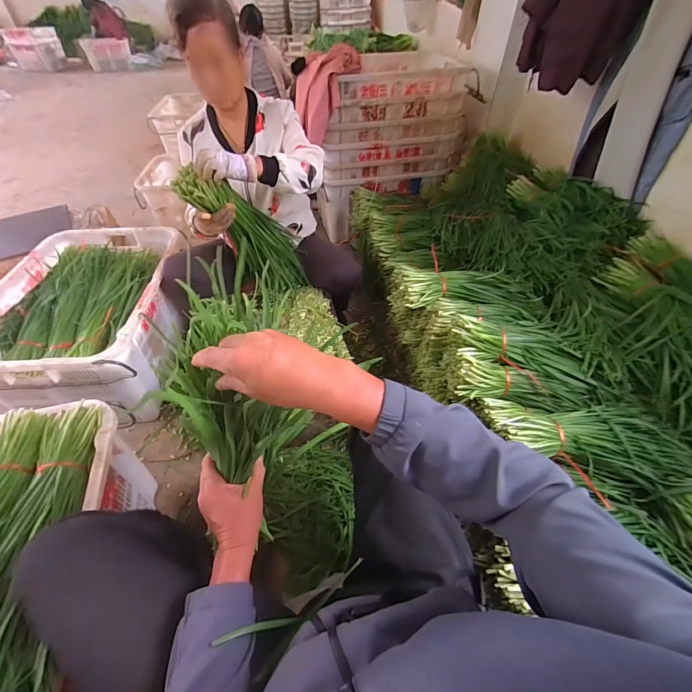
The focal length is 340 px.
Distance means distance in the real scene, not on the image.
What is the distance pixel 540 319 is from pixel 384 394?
2.696 feet

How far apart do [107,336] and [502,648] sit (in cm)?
114.4

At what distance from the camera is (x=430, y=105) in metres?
1.476

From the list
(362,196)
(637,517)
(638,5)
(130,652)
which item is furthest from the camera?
(362,196)

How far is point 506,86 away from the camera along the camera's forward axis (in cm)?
142.1

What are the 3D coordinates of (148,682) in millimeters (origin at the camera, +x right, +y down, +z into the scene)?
(-221, 377, 385)

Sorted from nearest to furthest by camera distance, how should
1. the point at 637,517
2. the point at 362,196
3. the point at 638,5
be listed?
the point at 637,517
the point at 638,5
the point at 362,196

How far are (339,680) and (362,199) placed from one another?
1.649 meters

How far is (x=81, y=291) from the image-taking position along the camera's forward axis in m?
1.096

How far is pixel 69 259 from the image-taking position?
1187 mm

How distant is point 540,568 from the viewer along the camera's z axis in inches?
11.61

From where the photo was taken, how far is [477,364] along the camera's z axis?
79.9 cm

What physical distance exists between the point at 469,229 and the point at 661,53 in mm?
673

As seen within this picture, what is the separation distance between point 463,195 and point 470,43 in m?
0.755

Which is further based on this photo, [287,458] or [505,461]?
[287,458]

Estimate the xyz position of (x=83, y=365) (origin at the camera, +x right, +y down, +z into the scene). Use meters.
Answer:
(-0.659, 0.048, 0.863)

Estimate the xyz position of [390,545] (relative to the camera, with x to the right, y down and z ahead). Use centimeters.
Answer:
(6.8, 30.4, 52.6)

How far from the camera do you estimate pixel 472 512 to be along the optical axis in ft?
1.185

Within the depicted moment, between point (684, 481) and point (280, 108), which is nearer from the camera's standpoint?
point (684, 481)

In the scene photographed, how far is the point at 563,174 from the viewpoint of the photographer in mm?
1280

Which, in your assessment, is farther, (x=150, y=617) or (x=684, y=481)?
(x=684, y=481)

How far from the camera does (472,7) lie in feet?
4.850

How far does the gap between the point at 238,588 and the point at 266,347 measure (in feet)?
1.064
